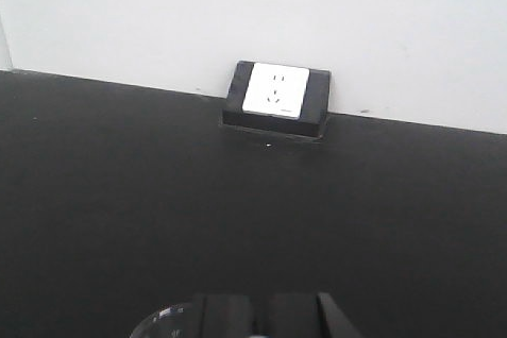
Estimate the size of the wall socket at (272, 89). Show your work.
Real size ≈ 8.3 cm
Opposite edges: (248, 86), (304, 94)
Size in the image = √((304 − 248)² + (94 − 86)²) = 57 px
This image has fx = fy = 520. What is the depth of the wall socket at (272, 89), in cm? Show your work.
Depth = focal length × real size ÷ size in the image = 520 × 8.3 ÷ 57 = 75.7 cm
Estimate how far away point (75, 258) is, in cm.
54.0
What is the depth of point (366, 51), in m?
0.751
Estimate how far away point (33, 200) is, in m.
0.618
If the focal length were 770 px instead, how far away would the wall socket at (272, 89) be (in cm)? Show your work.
Depth = focal length × real size ÷ size in the image = 770 × 8.3 ÷ 57 = 112.1 cm
